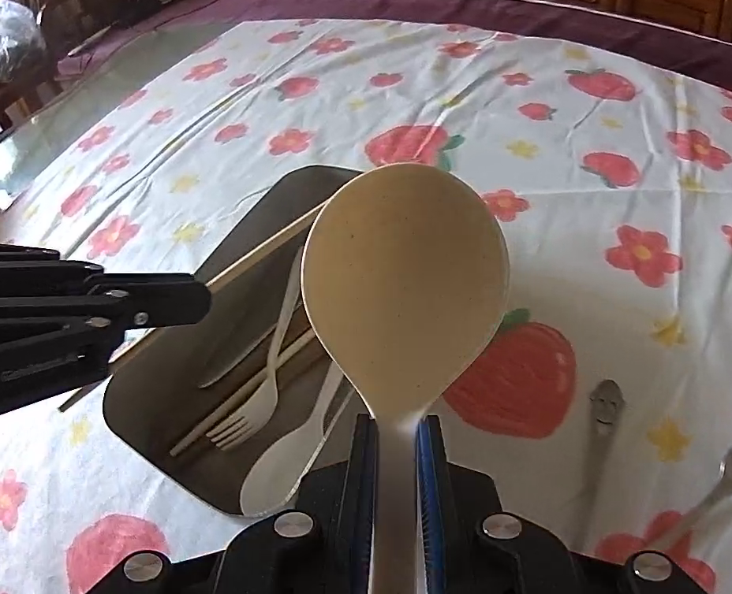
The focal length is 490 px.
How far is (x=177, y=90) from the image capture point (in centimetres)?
57.7

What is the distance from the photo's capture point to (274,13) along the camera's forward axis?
107.4 cm

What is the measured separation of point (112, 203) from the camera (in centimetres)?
42.8

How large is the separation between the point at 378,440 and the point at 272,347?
0.167 m

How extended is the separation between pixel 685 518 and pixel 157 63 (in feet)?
2.847

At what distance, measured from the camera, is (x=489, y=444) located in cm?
23.5

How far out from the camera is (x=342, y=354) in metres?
0.124

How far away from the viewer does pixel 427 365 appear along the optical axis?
0.124 m

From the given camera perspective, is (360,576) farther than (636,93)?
No

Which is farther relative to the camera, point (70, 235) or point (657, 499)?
point (70, 235)

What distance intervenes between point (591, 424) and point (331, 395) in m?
0.141

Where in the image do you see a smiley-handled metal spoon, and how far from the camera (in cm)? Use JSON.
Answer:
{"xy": [605, 412], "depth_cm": 23.3}

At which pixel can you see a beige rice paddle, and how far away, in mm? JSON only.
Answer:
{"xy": [404, 286], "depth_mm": 125}

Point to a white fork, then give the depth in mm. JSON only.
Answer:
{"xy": [250, 412], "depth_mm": 248}

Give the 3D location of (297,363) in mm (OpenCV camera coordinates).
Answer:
(-40, 39, 282)

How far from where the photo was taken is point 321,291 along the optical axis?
125 millimetres

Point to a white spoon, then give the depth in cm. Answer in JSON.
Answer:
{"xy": [281, 463], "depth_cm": 23.1}

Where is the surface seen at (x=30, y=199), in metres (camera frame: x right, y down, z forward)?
(-0.407, -0.120, 0.477)

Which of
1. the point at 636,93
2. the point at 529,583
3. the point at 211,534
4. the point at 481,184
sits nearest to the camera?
the point at 529,583

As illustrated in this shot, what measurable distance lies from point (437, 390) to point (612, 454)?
155mm

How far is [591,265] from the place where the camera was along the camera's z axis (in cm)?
29.8
